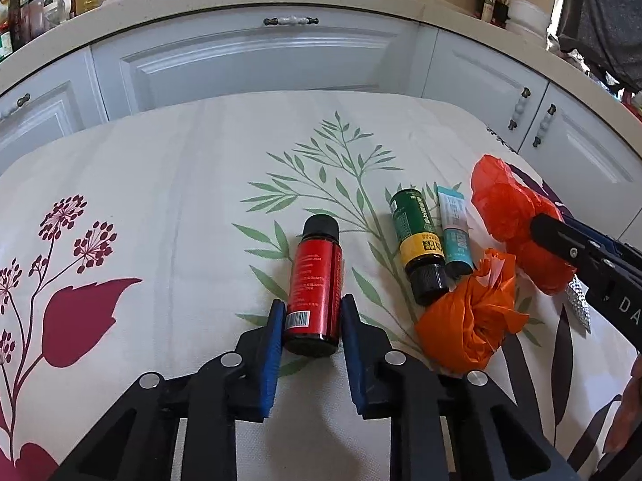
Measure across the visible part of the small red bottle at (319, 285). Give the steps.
True size ≈ 2.3 cm
Endpoints: (290, 283), (342, 287)
Size in the image = √((342 − 290)² + (287 − 283)²) = 52 px
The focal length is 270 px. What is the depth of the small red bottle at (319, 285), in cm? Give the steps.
Depth = focal length × true size ÷ size in the image = 270 × 2.3 ÷ 52 = 11.9 cm
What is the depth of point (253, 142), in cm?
22.1
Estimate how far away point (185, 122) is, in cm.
24.7
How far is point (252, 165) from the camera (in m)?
0.200
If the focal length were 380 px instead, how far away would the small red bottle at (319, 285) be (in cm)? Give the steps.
Depth = focal length × true size ÷ size in the image = 380 × 2.3 ÷ 52 = 16.8 cm
